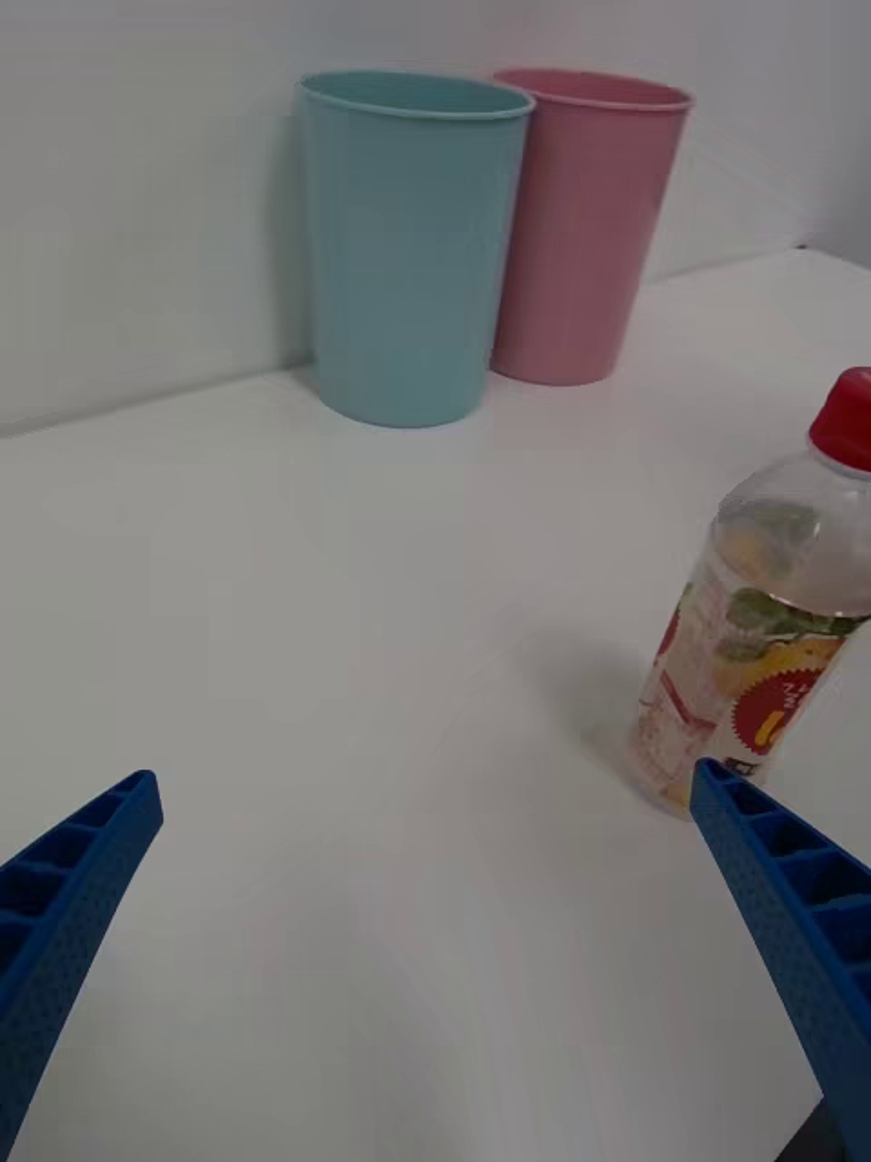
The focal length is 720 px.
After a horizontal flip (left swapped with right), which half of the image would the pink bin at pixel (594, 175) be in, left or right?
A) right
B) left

B)

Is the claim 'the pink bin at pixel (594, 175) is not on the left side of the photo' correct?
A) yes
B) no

A)

